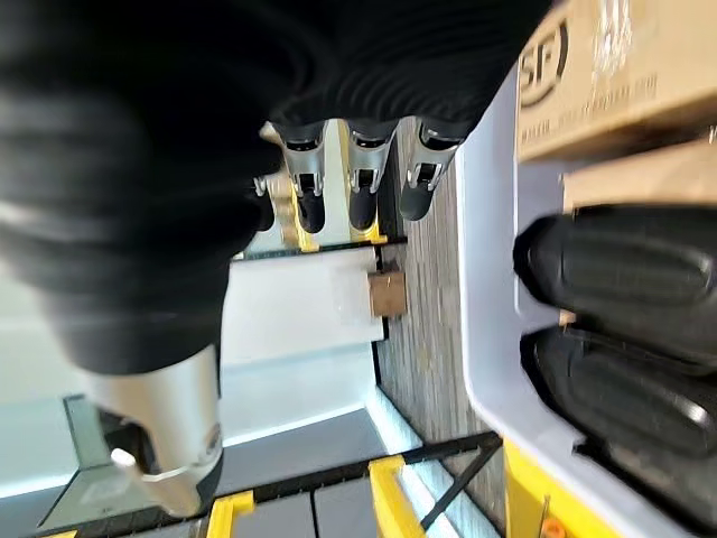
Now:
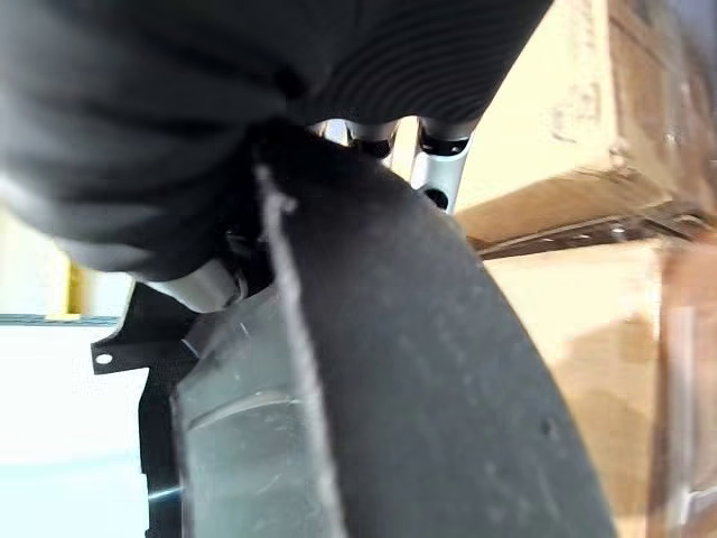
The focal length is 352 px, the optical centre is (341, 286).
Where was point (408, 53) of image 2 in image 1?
on the gripper
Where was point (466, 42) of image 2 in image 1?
on the gripper
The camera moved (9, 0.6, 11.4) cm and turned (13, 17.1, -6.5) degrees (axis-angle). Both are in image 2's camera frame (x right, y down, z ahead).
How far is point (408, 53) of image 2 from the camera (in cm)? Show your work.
In image 1: it moves with the camera, so can't triangulate
Depth by eye ≈ 6.3 cm
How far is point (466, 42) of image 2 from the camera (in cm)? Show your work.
In image 1: it moves with the camera, so can't triangulate
Depth by eye ≈ 6.4 cm
